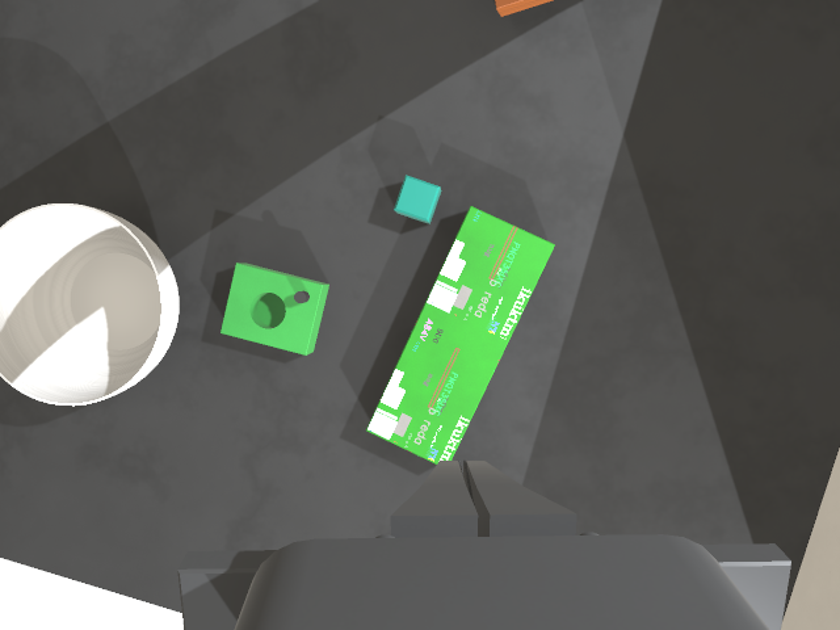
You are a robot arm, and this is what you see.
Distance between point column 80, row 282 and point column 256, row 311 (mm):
141
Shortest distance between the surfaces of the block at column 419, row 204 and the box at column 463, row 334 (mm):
22
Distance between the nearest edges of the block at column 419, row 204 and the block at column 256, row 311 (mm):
73
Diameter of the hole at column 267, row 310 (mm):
26
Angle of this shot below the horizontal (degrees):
85
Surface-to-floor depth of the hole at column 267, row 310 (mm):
16
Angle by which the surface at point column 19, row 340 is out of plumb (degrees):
19
